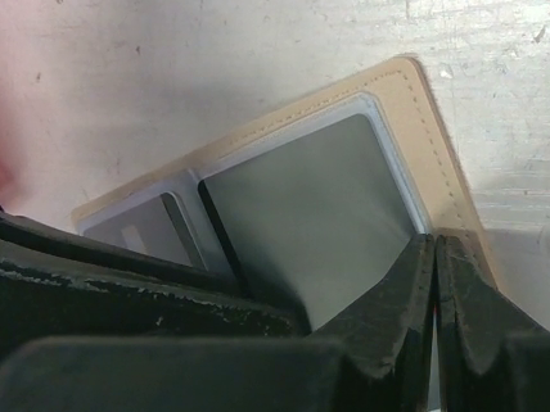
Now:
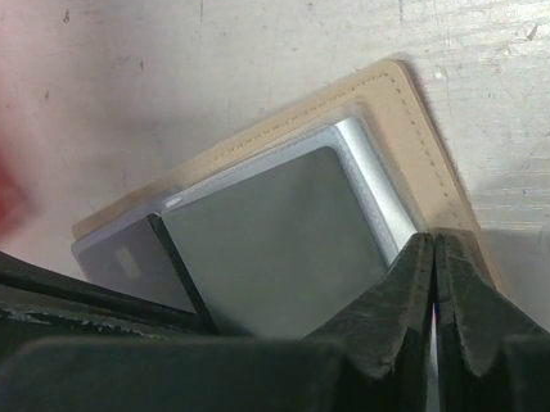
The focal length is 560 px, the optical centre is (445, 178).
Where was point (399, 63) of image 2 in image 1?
[411, 60]
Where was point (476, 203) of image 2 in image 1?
[478, 202]
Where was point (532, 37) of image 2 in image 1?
[539, 39]
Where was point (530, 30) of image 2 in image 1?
[537, 31]
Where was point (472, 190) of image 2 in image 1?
[474, 189]
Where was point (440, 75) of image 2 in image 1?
[445, 73]
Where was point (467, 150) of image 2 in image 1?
[469, 149]
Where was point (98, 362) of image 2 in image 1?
on the gripper
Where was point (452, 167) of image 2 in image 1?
[455, 165]
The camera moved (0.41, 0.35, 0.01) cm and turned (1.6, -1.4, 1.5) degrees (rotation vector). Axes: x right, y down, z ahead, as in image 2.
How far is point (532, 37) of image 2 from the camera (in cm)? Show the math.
Same point in image 1: (539, 39)
Lens distortion: small
Corrected for the turn = (539, 39) rotated by (-1.6, 1.4, -1.5) degrees = (549, 52)
Disparity in x = 549 − 532 = 17 px
Pixels from centre = 549 − 445 = 104 px
Depth = (focal length × move right − pixels from centre × move ahead) ÷ disparity = (560 × 0.41 − 104 × 0.01) ÷ 17 = (229.6 − 1.04) ÷ 17 = 228.56 ÷ 17 = 13.4 cm
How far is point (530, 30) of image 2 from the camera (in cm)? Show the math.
Same point in image 1: (537, 31)
Lens distortion: small
Corrected for the turn = (537, 31) rotated by (-1.6, 1.4, -1.5) degrees = (547, 44)
Disparity in x = 547 − 530 = 17 px
Pixels from centre = 547 − 445 = 102 px
Depth = (focal length × move right − pixels from centre × move ahead) ÷ disparity = (560 × 0.41 − 102 × 0.01) ÷ 17 = (229.6 − 1.02) ÷ 17 = 228.58 ÷ 17 = 13.4 cm
